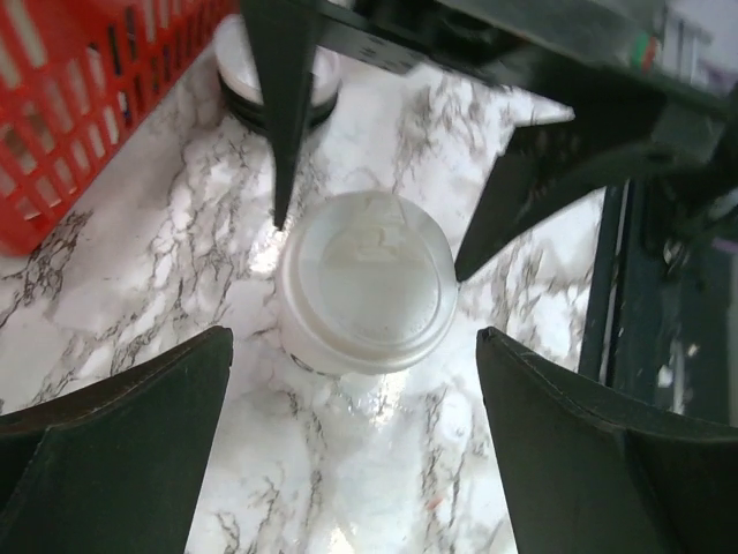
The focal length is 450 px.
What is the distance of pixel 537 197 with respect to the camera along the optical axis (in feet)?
0.566

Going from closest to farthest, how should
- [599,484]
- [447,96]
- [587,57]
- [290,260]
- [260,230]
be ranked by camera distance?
[599,484] → [587,57] → [290,260] → [260,230] → [447,96]

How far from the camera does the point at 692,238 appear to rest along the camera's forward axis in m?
0.463

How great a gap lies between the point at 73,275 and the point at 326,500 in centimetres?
21.1

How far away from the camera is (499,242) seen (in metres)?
0.196

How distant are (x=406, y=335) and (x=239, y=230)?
6.81 inches

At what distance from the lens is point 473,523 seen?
303 mm

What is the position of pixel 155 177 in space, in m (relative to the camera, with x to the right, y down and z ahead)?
(-0.153, -0.074, 0.316)

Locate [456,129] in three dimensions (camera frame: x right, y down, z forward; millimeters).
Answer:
(79, -143, 424)

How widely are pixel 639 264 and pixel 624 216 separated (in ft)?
0.178

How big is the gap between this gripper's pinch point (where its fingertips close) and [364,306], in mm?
53

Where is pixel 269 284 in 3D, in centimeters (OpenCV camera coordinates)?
(-7.2, 0.1, 31.6)

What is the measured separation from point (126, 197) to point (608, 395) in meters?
0.314

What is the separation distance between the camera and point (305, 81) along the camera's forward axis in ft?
0.462

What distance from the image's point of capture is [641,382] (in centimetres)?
39.1

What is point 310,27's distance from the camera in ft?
0.387

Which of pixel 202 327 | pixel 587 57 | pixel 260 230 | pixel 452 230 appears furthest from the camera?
pixel 452 230

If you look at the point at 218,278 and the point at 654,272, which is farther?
the point at 654,272

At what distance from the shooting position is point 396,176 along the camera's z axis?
383 millimetres

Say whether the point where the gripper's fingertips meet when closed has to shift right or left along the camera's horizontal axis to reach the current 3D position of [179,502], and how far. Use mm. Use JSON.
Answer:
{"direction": "left", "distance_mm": 41}

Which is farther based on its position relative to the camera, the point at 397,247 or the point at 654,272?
the point at 654,272

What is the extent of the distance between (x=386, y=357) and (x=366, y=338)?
13 mm

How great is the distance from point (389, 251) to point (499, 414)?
0.340 ft

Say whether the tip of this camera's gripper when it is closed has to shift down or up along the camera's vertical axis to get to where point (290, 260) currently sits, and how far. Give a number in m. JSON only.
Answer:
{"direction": "up", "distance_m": 0.028}

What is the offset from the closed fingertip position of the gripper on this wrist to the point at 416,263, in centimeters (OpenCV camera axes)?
(2.7, -2.8, 6.3)

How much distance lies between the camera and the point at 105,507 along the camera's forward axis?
0.079 metres

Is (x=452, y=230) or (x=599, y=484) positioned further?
(x=452, y=230)
